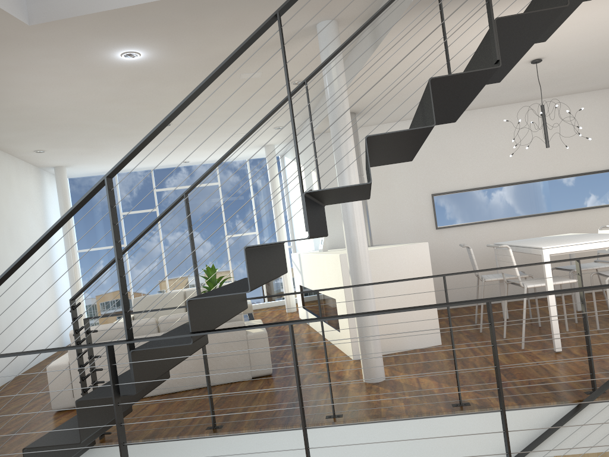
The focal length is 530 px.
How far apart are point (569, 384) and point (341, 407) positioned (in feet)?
4.19

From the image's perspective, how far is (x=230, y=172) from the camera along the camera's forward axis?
27.8 feet

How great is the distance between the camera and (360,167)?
529 cm

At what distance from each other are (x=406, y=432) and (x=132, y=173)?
664 centimetres

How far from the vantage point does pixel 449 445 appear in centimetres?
276

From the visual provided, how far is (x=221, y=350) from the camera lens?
13.0 feet

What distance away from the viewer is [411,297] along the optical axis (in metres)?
4.26

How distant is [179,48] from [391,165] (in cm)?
312

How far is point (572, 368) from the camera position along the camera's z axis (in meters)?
3.23

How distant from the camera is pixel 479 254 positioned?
5.97 metres

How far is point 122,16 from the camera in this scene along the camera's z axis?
3.03 meters

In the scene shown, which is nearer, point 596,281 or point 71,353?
point 71,353

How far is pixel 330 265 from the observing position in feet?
15.0

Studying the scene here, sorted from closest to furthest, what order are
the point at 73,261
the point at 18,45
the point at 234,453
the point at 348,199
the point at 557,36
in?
the point at 348,199 < the point at 234,453 < the point at 18,45 < the point at 557,36 < the point at 73,261

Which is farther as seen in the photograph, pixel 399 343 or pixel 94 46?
pixel 399 343

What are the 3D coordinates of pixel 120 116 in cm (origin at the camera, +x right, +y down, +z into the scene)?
(-177, -121, 506)

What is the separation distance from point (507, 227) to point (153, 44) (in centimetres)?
424

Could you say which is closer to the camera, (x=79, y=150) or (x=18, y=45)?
(x=18, y=45)

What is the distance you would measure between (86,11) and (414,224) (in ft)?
13.5

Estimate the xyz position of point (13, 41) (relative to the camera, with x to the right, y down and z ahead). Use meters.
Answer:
(-1.75, -1.20, 3.17)

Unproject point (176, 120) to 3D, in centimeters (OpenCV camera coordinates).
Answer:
(-133, -127, 549)

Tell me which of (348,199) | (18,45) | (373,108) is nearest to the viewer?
(348,199)

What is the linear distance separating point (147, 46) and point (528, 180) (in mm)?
4324
